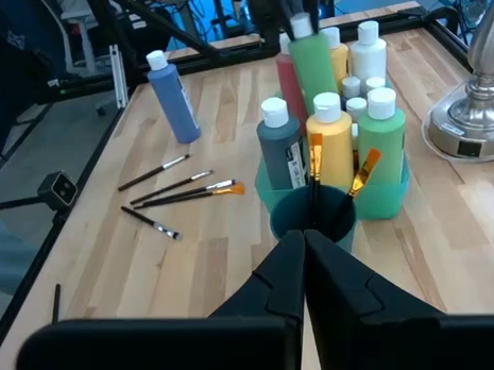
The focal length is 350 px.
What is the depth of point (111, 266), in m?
0.464
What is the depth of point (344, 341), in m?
0.066
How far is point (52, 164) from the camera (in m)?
2.349
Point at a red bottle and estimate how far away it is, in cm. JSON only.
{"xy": [295, 104], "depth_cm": 54.9}
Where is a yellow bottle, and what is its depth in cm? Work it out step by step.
Position in the image: (338, 48)
Opposite edges: (330, 26), (345, 76)
Span in pixels = √((345 - 330)² + (76 - 26)²) = 52 px
Real span ≈ 7.2 cm
Depth = focal length · real span / span in pixels = 350 · 7.2 / 52 = 48.5 cm
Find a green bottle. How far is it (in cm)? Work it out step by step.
Position in the image: (310, 53)
Opposite edges: (295, 66), (330, 58)
Span in pixels = √((330 - 295)² + (66 - 58)²) = 36 px
Real span ≈ 4.6 cm
Depth = focal length · real span / span in pixels = 350 · 4.6 / 36 = 44.7 cm
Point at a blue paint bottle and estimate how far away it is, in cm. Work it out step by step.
Position in the image: (164, 74)
Opposite edges: (152, 52), (193, 140)
Span in pixels = √((193 - 152)² + (140 - 52)²) = 97 px
Real span ≈ 16.5 cm
Depth = focal length · real span / span in pixels = 350 · 16.5 / 97 = 59.5 cm
